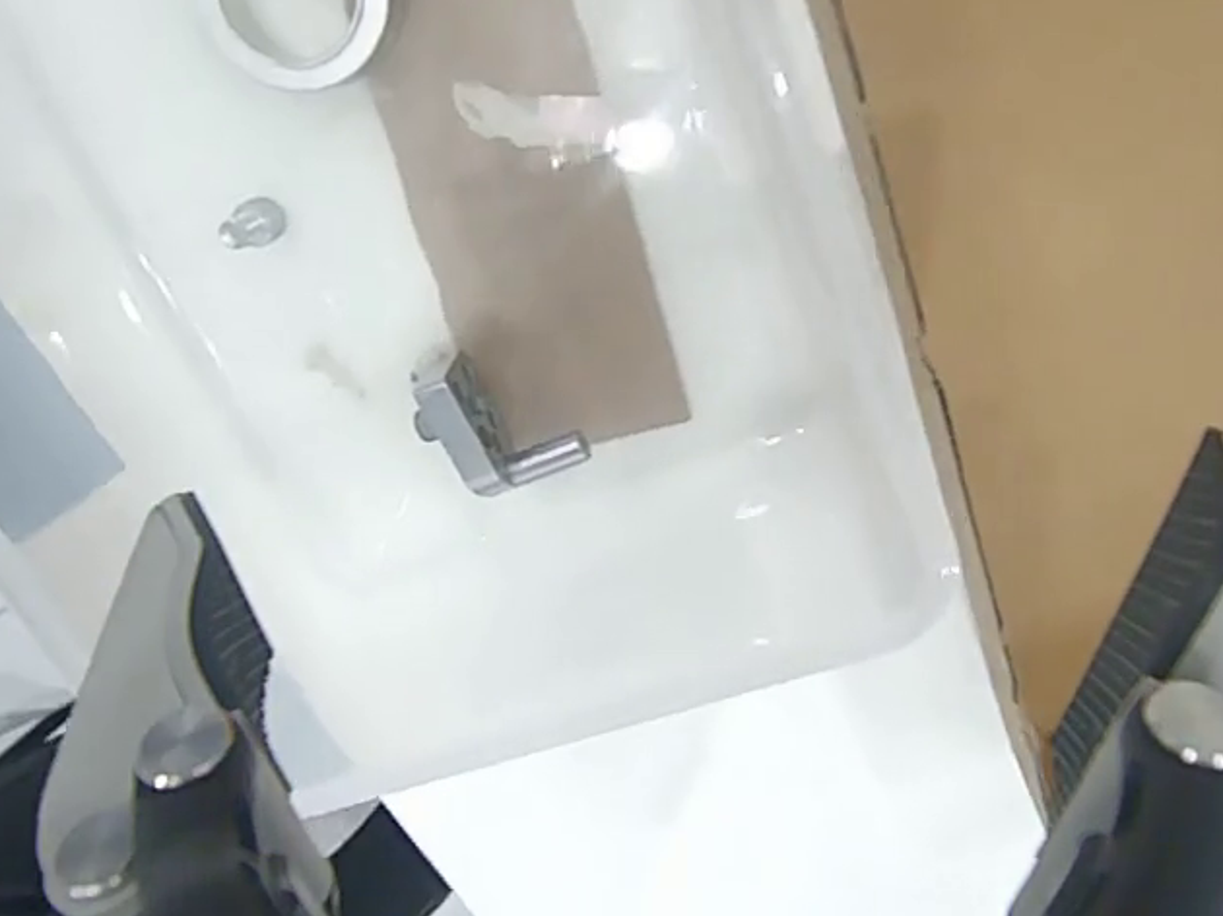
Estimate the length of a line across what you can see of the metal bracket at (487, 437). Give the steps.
Physical size ≈ 4.7 cm
Edges: (414, 390), (546, 476)
Size in pixels = √((546 - 414)² + (476 - 390)²) = 158 px
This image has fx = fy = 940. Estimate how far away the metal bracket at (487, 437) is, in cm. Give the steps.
Distance = focal length · physical size / size in pixels = 940 · 4.7 / 158 = 28.0 cm
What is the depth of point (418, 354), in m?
0.276
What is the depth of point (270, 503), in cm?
29.6
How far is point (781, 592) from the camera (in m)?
0.308
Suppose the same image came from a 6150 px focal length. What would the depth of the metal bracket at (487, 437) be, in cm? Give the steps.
Distance = focal length · physical size / size in pixels = 6150 · 4.7 / 158 = 182.9 cm
